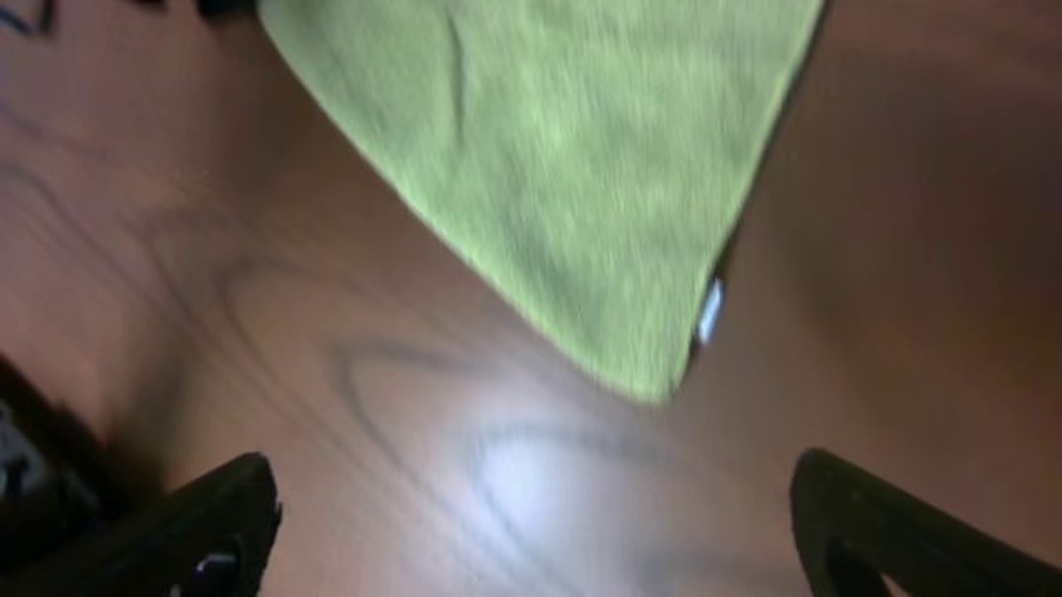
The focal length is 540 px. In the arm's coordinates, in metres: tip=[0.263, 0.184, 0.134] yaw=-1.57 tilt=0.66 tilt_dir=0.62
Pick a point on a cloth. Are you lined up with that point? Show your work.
Cloth: at (558, 121)
Spot straight below the gripper: (667, 411)
Error right in the picture ≈ -0.046 m
Error up in the picture ≈ 0.131 m
Picture right, in the arm's axes = (cos(yaw), sin(yaw)) = (cos(-1.57), sin(-1.57)) = (0.001, -1.000)
Picture up, in the arm's axes = (-sin(yaw), cos(yaw)) = (1.000, 0.001)
Move = error right * picture right + error up * picture up = -0.046 * (0.001, -1.000) + 0.131 * (1.000, 0.001) = (0.131, 0.046) m
Goal = tip + move = (0.263, 0.184) + (0.131, 0.046) = (0.394, 0.230) m
Length of the move = sqrt(0.131^2 + 0.046^2) = 0.139 m
Lined up (within 0.02 m)? 0.139 >= 0.02, so no
